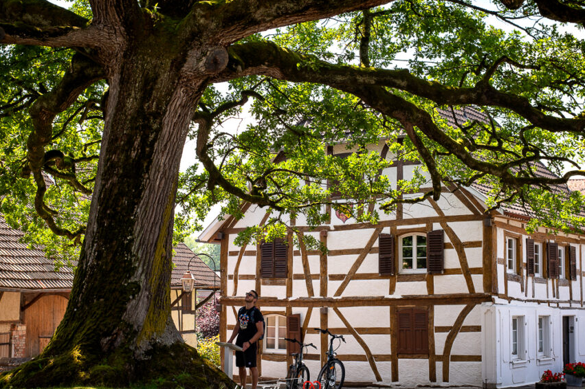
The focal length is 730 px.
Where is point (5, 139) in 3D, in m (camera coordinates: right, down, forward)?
(-6.01, -1.15, 15.30)

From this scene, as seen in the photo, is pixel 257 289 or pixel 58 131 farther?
pixel 257 289

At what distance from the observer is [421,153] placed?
12098mm

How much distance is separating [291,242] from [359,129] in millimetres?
12113

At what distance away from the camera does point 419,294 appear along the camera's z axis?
2208 centimetres

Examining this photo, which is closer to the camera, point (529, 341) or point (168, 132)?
point (168, 132)

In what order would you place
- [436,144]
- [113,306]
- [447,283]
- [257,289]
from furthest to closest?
[257,289]
[447,283]
[436,144]
[113,306]

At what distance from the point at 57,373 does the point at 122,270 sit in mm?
1378

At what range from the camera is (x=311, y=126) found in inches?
560

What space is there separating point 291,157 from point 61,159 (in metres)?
4.57

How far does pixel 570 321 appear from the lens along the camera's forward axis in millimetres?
26109

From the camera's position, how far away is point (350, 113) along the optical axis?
13234 millimetres

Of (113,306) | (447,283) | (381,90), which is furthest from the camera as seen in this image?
(447,283)

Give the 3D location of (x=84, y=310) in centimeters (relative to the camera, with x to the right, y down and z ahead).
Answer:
(-249, 139, 873)

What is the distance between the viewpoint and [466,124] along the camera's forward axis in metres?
13.8

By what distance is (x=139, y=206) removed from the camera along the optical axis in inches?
355

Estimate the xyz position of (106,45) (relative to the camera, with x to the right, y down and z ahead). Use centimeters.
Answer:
(-236, -190, 929)

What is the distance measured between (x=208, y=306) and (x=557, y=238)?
806 inches

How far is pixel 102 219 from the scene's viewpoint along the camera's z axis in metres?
9.01

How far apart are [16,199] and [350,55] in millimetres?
8114

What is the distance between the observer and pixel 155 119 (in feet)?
30.2

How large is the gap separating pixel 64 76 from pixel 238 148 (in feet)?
15.9

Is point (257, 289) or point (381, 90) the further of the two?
point (257, 289)
